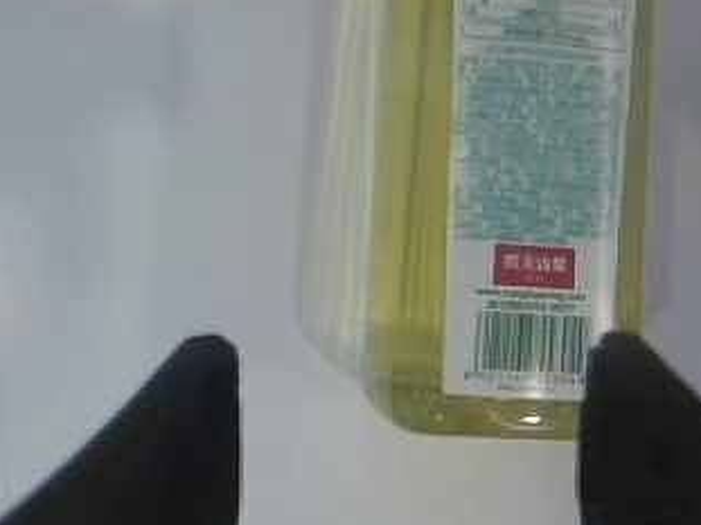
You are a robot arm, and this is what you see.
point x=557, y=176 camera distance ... 23.7 cm
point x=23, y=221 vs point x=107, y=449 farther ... point x=23, y=221
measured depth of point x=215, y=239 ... 28.8 cm
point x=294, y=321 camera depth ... 29.2 cm
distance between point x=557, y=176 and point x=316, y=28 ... 8.6 cm
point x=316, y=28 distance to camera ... 28.9 cm
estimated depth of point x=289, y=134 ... 28.9 cm
